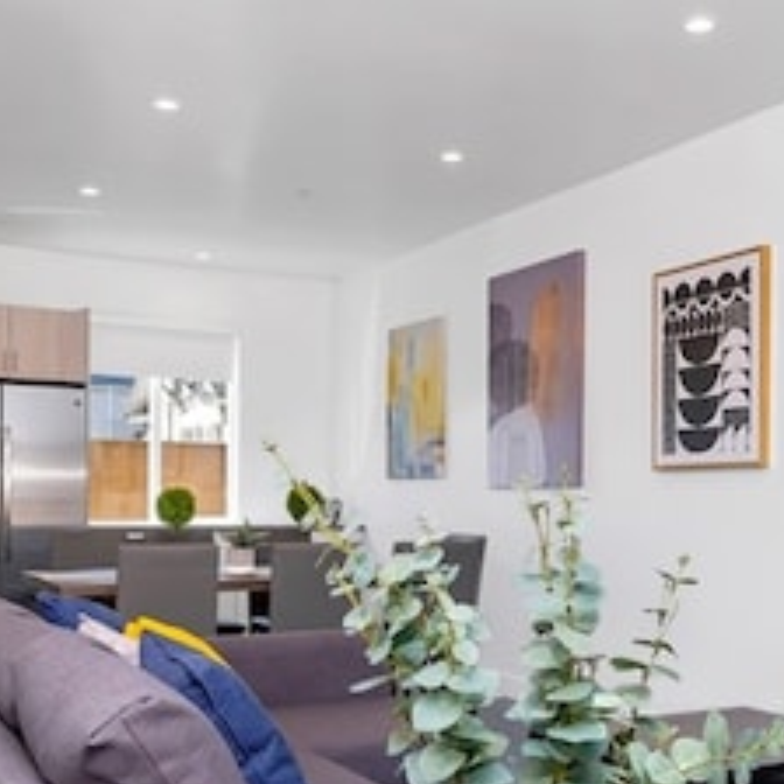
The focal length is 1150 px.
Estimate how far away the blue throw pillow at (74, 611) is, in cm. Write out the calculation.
Edge pixels: (29, 602), (122, 624)
Actual size ~ 23.9 cm
Size in the image = sqrt((122 - 29)**2 + (624 - 602)**2) = 96 px
Distance from the camera = focal length * actual size / size in the image = 1150 * 23.9 / 96 = 286.3 cm
